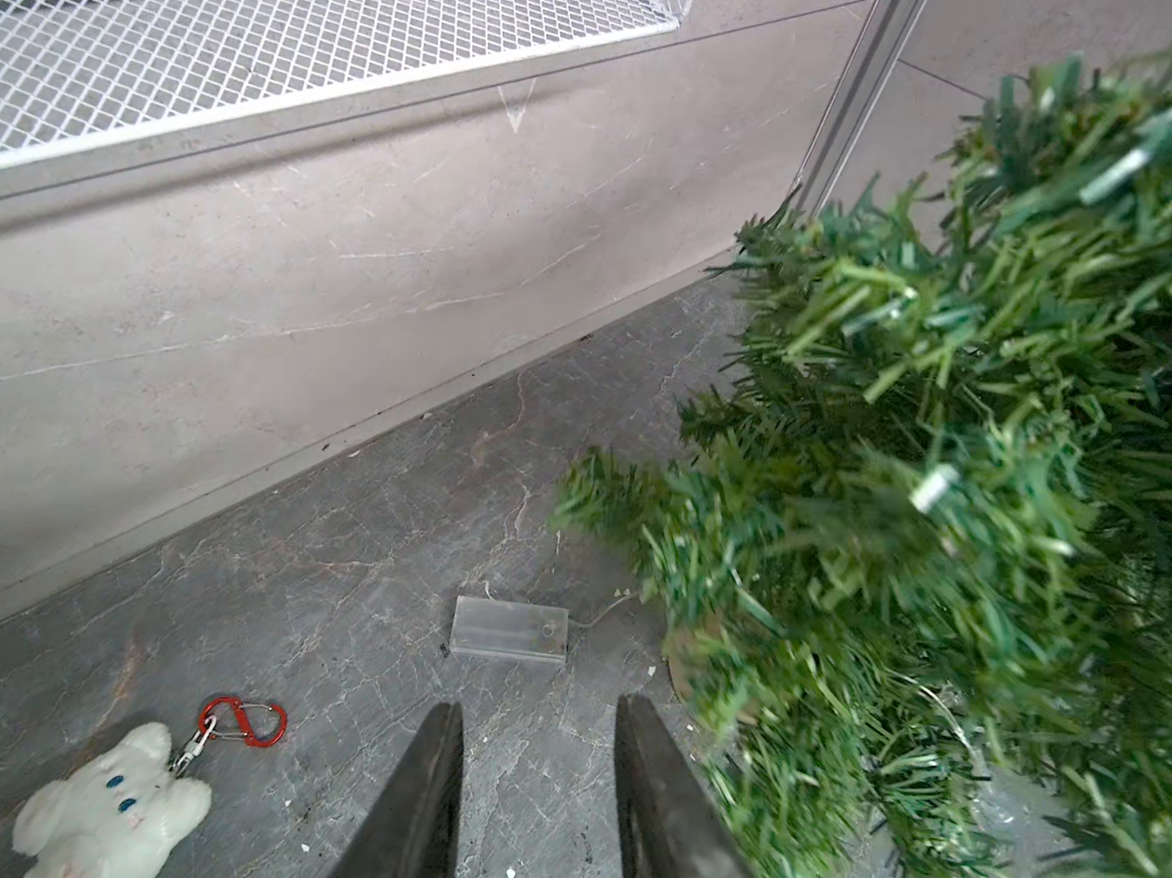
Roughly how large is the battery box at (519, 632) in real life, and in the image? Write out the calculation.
Physical span ≈ 8.2 cm
Edge pixels: (451, 624), (568, 638)
Span in the image = √((568 − 451)² + (638 − 624)²) = 118 px
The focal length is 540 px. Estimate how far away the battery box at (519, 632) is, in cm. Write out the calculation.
Distance from the camera = focal length × physical span ÷ span in the image = 540 × 8.2 ÷ 118 = 37.5 cm
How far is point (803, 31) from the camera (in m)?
0.496
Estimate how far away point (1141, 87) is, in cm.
8.4
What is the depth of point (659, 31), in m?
0.256
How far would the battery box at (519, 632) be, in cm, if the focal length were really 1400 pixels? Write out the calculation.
Distance from the camera = focal length × physical span ÷ span in the image = 1400 × 8.2 ÷ 118 = 97.3 cm
